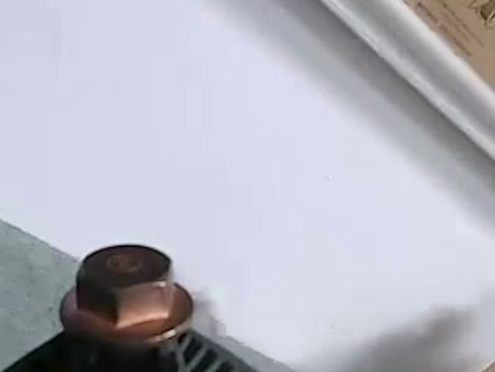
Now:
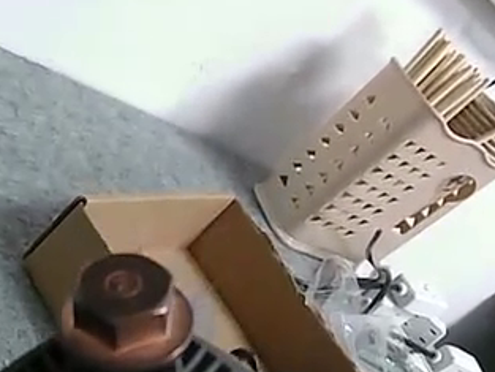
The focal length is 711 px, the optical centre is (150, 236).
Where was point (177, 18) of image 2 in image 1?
[314, 280]
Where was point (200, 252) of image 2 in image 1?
out of view
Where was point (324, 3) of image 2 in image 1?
[456, 276]
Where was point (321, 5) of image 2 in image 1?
[453, 277]
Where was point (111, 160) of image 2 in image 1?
out of view
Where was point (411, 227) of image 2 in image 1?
out of view
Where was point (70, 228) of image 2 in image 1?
out of view
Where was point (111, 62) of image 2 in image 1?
[249, 314]
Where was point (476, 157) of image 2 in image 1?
out of view
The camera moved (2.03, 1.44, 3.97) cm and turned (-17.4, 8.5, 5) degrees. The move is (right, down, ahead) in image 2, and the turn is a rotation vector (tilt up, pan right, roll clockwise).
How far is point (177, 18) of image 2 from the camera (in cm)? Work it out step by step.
Same point in image 1: (314, 280)
Lens distortion: small
With the camera's turn undone = (314, 280) rotated by (17.4, -8.5, -5) degrees = (202, 52)
Disparity in y = 52 - 18 = 34 px
Pixels from centre = 52 - 236 = -184 px
Depth = (focal length · move down - pixels from centre · move ahead) / disparity = (711 · 1.44 - (-184) · 3.97) / 34 = (1023.84 - (-730.48)) / 34 = 1754.32 / 34 = 51.6 cm
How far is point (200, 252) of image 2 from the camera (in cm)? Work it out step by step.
Same point in image 1: out of view, so can't triangulate
Depth ≈ 46.4 cm
